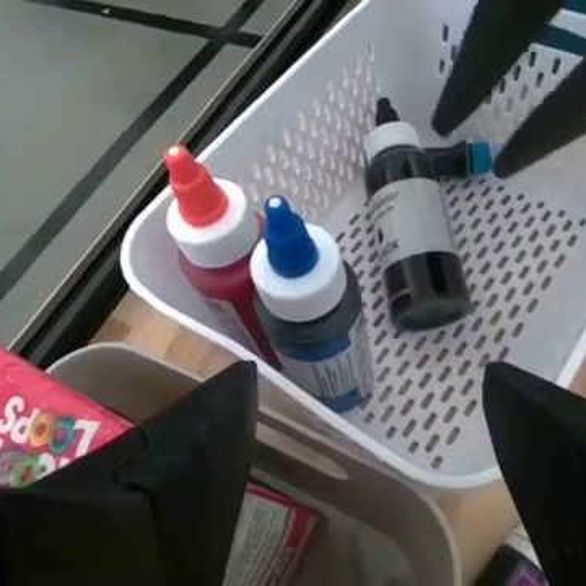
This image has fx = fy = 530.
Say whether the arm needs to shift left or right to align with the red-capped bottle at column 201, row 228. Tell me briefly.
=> Left!
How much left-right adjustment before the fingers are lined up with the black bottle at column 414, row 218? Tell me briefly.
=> Should be 0.029 m to the right.
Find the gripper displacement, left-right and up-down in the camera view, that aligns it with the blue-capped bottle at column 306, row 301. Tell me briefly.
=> I'd say 0.016 m to the left and 0.003 m up.
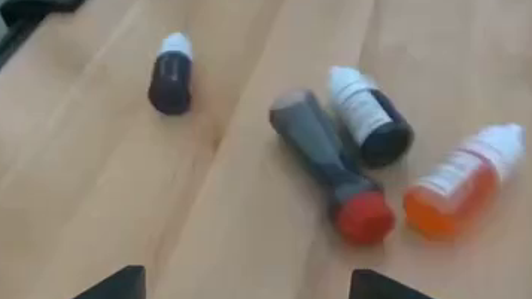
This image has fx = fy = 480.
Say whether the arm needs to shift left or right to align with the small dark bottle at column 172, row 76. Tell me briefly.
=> Left!
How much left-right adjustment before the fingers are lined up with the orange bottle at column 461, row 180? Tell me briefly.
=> Should be 0.066 m to the right.
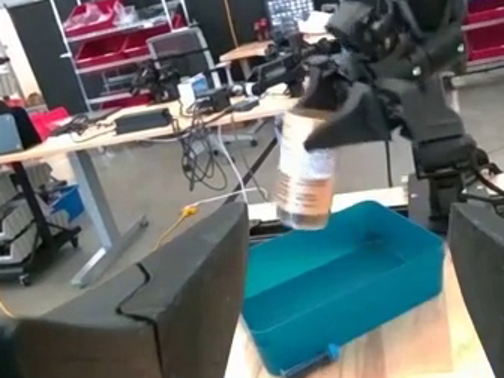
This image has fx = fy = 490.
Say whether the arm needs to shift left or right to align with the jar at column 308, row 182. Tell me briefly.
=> Left!
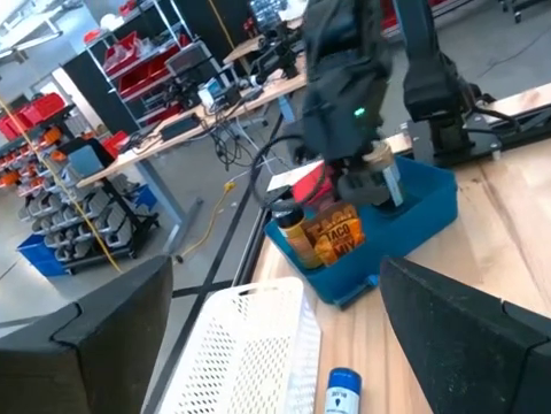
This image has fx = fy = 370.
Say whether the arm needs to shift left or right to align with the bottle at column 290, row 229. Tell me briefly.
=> Right!
